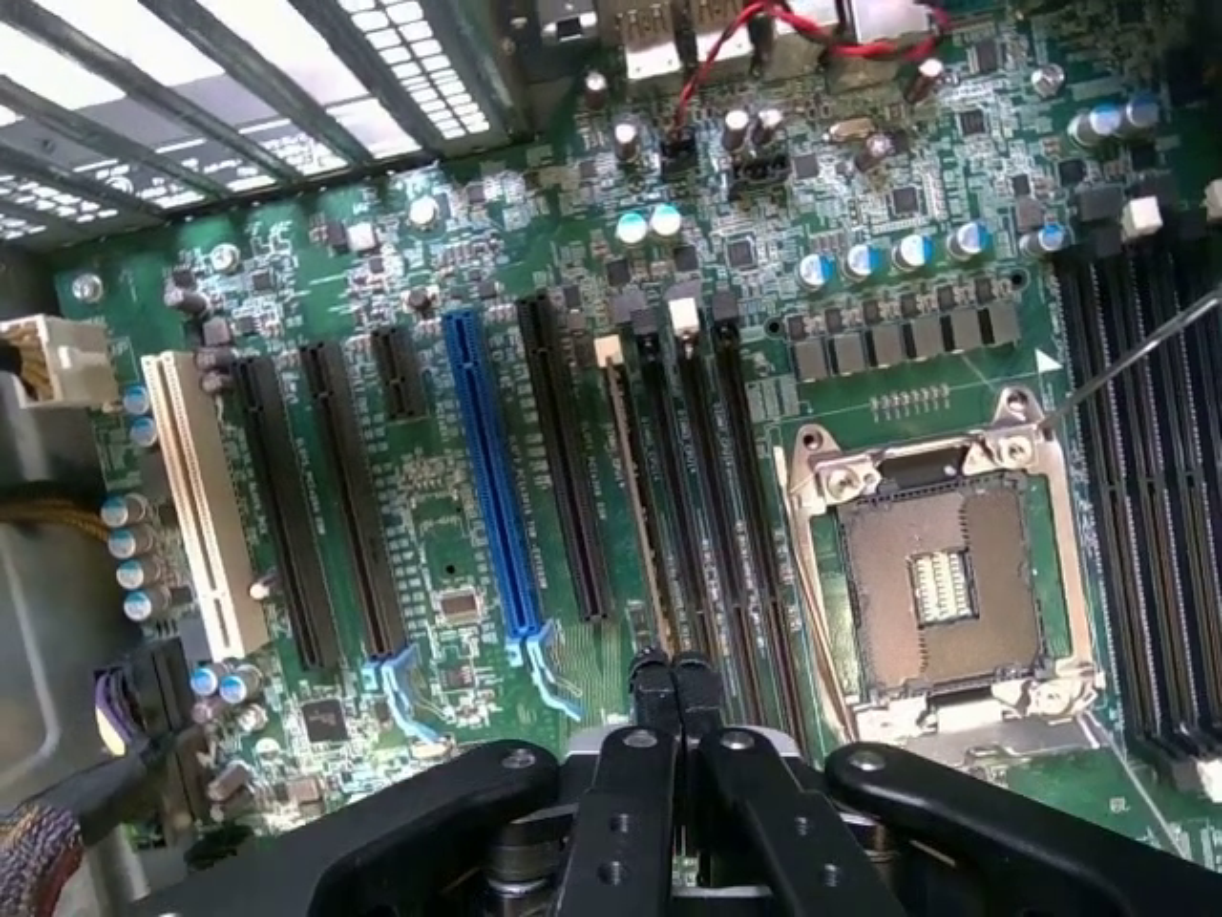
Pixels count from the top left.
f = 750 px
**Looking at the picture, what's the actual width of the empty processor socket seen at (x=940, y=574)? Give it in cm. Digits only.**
4.8

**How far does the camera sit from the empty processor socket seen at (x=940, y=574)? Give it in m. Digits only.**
0.209

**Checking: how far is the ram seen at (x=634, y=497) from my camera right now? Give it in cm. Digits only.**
20.9

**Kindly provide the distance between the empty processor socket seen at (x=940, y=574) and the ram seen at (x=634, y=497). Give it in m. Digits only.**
0.088

